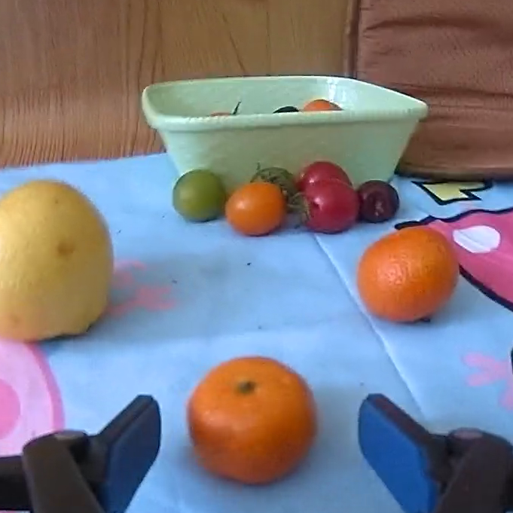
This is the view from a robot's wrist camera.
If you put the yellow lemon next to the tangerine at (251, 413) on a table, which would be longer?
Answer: yellow lemon
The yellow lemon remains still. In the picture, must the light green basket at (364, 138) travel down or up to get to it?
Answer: down
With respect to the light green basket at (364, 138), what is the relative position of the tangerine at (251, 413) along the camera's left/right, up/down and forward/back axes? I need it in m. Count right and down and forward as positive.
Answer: -0.060, 0.117, -0.171
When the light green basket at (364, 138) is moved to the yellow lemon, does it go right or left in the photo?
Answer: left
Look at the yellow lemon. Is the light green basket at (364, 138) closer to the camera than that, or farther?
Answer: farther
